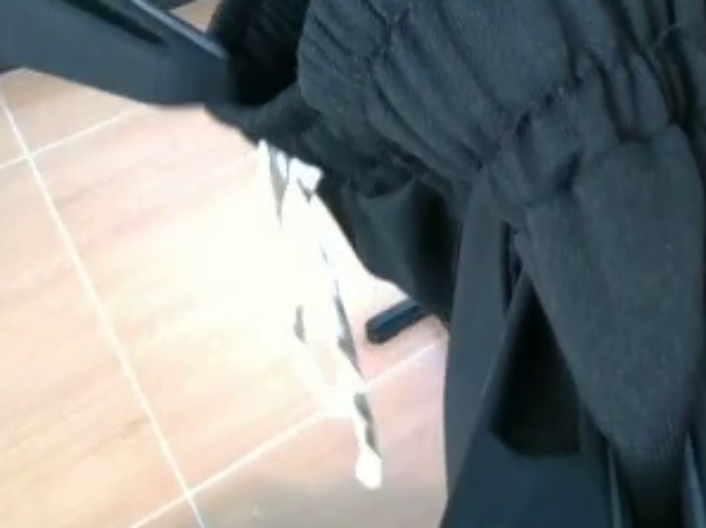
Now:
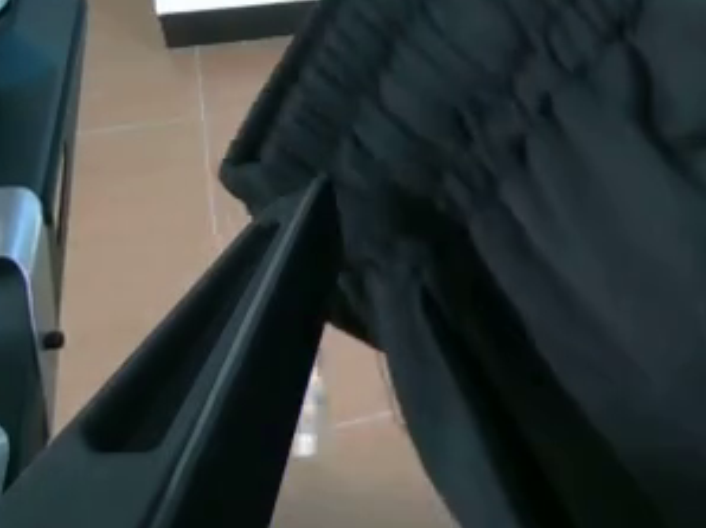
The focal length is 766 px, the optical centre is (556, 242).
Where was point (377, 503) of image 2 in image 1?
[347, 500]
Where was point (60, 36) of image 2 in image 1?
out of view
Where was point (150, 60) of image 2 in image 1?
out of view
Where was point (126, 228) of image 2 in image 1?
out of view
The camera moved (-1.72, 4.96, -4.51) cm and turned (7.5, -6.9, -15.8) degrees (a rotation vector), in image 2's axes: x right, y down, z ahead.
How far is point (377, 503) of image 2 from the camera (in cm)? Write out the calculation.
In image 1: (347, 500)
Lens distortion: small
Without the rotation = (347, 500) rotated by (-7.5, 6.9, 15.8) degrees = (358, 549)
Parallax in y = 549 − 503 = 46 px
Pixels from centre = 549 − 242 = 307 px
Depth = (focal length × move down − pixels from centre × move ahead) / parallax = (766 × 4.96 − 307 × (-4.51)) / 46 = (3799.36 − (-1384.57)) / 46 = 5183.93 / 46 = 112.7 cm
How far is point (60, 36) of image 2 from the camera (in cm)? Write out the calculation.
In image 1: out of view, so can't triangulate
Estimated depth ≈ 48.8 cm
